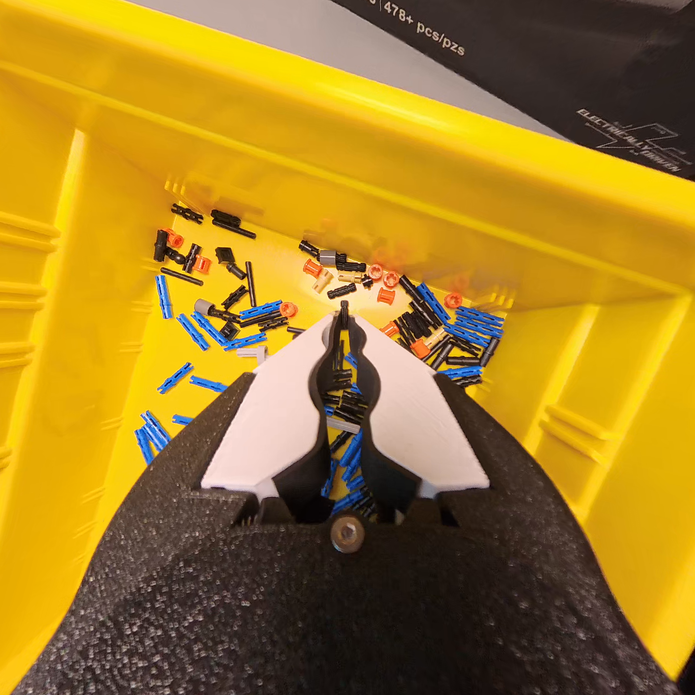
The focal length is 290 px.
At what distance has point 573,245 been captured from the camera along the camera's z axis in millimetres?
72

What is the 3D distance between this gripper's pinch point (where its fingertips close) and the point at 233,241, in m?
0.07

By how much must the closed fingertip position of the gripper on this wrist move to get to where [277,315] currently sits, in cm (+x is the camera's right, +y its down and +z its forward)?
(-3.7, -0.3, 0.1)

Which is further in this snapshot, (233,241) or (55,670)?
(233,241)

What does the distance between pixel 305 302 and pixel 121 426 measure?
5.19 inches

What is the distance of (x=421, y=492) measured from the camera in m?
0.06

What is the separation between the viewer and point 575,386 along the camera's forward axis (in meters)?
0.10

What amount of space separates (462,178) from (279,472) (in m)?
0.07

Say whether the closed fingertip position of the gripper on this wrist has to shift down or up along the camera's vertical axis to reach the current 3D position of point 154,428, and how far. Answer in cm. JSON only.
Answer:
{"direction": "down", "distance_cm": 6.0}

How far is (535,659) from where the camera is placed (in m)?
0.04

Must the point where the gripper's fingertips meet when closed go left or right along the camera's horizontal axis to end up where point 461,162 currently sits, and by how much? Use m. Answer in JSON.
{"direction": "right", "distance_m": 0.022}

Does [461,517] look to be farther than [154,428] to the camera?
No

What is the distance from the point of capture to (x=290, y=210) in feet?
0.38

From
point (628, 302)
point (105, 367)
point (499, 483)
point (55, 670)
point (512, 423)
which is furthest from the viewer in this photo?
point (105, 367)

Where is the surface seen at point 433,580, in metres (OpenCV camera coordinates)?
(0.014, 0.037, 0.046)

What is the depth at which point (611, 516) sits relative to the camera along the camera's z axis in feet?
0.24

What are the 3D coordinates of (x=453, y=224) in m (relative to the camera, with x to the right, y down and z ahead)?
(0.029, -0.034, 0.080)

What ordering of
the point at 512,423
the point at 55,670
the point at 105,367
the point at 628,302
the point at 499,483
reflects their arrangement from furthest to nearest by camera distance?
the point at 105,367, the point at 512,423, the point at 628,302, the point at 499,483, the point at 55,670

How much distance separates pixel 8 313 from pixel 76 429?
68 mm

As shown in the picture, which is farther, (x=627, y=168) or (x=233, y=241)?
(x=233, y=241)

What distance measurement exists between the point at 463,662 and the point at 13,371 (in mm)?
167

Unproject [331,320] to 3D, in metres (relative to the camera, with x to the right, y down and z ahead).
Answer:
(-0.007, -0.011, 0.125)

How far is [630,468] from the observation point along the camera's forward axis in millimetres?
74

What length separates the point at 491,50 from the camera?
0.12 metres

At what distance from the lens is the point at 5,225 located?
3.81 inches

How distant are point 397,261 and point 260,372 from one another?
0.08 m
